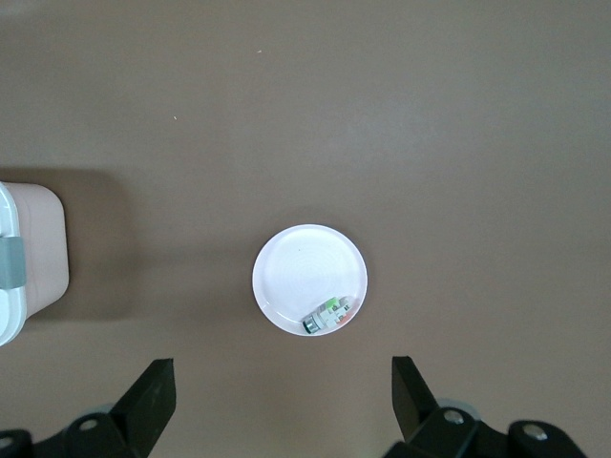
The white plate near x=308, y=264 sits on which side of the fingers, left or right?
Right.

How much does the wrist need to advance for the fingertips to be even with the white plate near x=308, y=264?
0.440 m.

